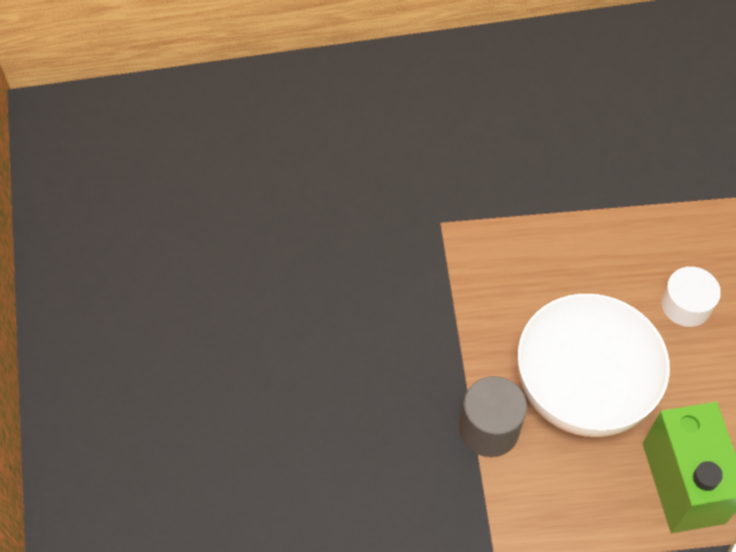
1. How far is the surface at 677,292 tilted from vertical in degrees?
89
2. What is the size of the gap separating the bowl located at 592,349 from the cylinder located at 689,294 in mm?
45
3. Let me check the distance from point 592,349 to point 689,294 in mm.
92
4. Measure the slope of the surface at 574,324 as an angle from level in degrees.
55
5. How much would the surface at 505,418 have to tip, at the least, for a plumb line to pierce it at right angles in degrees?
0
